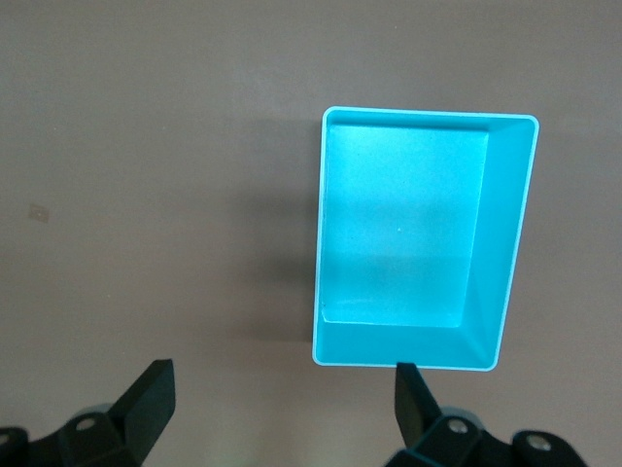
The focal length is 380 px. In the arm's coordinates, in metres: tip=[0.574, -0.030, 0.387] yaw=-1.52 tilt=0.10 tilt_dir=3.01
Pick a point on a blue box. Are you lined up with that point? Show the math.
Blue box: pixel (505, 244)
Going straight down, the gripper lands at: (307, 220)
Gap right in the picture: about 0.241 m
Gap up in the picture: about -0.016 m
Picture right, in the arm's axes = (cos(yaw), sin(yaw)) = (cos(-1.52), sin(-1.52)) = (0.051, -0.999)
Picture up, in the arm's axes = (-sin(yaw), cos(yaw)) = (0.999, 0.051)
Move = gap right * picture right + gap up * picture up = 0.241 * (0.051, -0.999) + (-0.016) * (0.999, 0.051) = (-0.004, -0.242) m
New position = tip + move = (0.574, -0.030) + (-0.004, -0.242) = (0.570, -0.272) m
Length of the move = sqrt((-0.004)^2 + (-0.242)^2) = 0.242 m
Lined up (within 0.02 m)? 0.242 >= 0.02, so no
